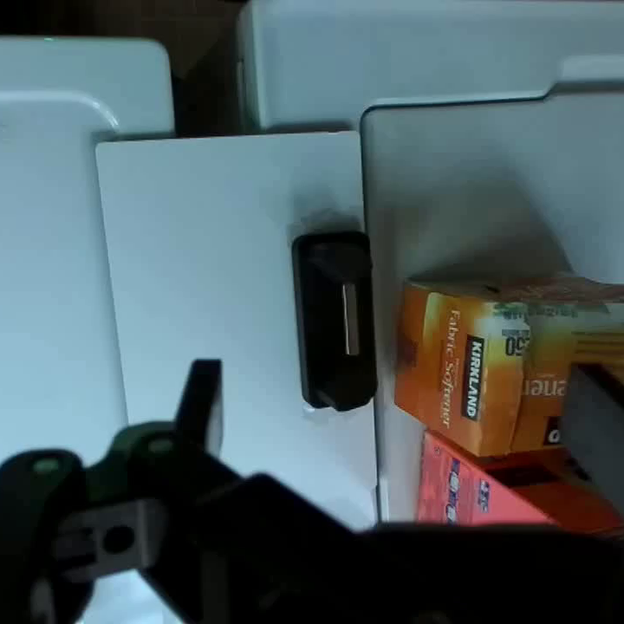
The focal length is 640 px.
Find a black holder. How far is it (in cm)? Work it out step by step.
Location: (333, 320)
Edges: (330, 231), (338, 411)
Size in the image = √((338 − 330)² + (411 − 231)²) = 180 px
Actual size ≈ 13.6 cm
Depth = focal length × actual size / size in the image = 640 × 13.6 / 180 = 48.4 cm
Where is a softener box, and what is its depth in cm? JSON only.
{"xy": [464, 373], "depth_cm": 44.2}
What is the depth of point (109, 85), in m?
0.439
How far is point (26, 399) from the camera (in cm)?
45.9
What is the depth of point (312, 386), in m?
0.499
